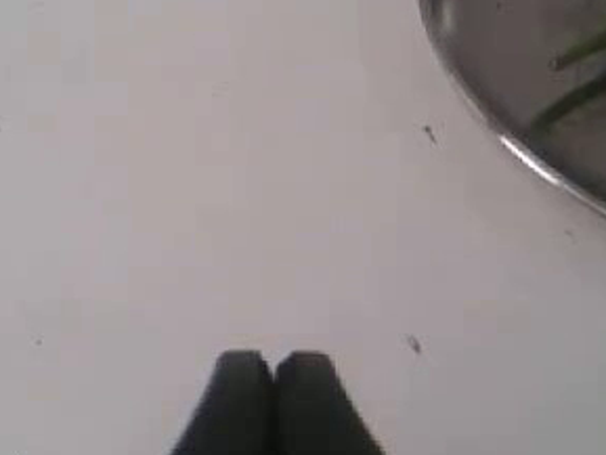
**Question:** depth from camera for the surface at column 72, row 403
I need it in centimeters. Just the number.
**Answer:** 23

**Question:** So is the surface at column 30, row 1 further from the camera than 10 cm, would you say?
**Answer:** Yes

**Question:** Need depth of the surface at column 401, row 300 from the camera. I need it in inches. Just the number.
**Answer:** 10

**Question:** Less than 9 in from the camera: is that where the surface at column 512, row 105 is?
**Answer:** No

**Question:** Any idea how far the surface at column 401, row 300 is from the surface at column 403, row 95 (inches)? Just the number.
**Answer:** 3

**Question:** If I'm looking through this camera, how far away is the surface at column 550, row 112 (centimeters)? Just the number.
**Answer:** 30

